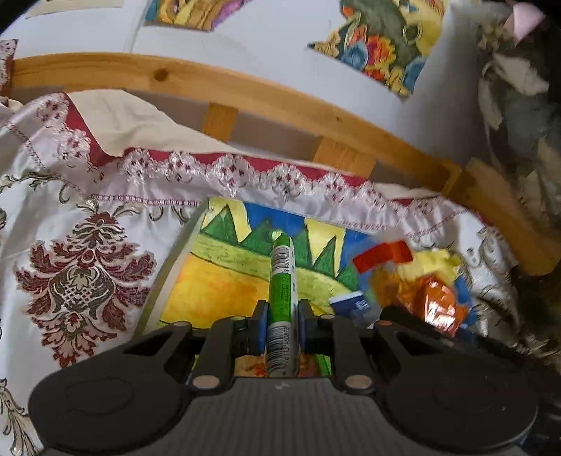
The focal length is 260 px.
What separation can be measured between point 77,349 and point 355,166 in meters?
0.467

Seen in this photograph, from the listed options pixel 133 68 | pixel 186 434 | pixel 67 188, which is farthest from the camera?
pixel 133 68

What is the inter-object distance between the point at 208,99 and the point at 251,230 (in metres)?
0.207

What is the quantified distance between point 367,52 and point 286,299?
468 mm

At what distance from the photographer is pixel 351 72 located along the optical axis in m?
0.387

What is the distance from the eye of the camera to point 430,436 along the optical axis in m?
0.036

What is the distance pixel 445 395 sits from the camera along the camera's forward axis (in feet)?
0.152

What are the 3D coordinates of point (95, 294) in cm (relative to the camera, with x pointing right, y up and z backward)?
(-16.9, -4.6, -18.7)

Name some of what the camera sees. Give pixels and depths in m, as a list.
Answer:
- metal tray [175,260]: 0.231 m
- white patterned bedspread [81,281]: 0.190 m
- green snack stick [282,281]: 0.157 m

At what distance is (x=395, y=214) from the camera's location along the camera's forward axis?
379 millimetres

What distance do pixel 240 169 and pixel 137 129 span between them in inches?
6.28

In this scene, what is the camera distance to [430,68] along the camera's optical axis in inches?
15.24

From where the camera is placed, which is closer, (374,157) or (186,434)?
(186,434)

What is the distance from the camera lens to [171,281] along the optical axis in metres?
0.225

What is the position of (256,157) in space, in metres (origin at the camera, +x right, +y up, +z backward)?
(-0.034, 0.107, -0.310)

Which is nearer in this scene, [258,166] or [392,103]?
[258,166]

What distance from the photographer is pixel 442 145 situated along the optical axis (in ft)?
1.644

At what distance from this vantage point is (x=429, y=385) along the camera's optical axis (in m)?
0.052
